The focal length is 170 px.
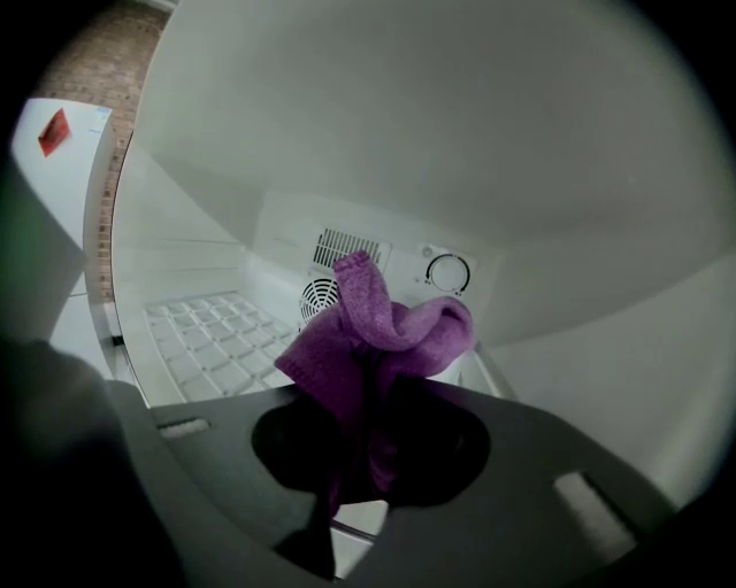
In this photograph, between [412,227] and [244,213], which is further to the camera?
[244,213]

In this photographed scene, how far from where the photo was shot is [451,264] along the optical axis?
16.3 cm

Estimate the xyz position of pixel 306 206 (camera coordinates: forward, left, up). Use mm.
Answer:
(208, 89, 111)

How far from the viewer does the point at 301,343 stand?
0.274 feet

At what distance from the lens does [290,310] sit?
230 mm

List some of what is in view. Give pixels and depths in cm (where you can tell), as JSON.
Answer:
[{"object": "white wire shelf", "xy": [212, 333]}, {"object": "bunched purple cloth", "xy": [384, 329], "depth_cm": 7.6}]

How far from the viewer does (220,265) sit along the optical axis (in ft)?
0.680

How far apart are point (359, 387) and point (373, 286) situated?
0.165ft

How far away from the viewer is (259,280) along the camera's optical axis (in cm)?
24.4

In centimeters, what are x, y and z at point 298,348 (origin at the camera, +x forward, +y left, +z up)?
(8.0, 3.8, -3.0)

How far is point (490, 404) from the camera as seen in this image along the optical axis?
5.5 cm

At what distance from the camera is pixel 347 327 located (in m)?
0.091

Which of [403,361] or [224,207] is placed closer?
[403,361]

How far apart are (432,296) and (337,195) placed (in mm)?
159

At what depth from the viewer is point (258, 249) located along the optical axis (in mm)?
241

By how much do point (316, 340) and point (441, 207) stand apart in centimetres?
16.1

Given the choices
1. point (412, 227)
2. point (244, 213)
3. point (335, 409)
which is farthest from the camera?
point (244, 213)

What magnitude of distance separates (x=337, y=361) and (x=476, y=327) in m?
0.146
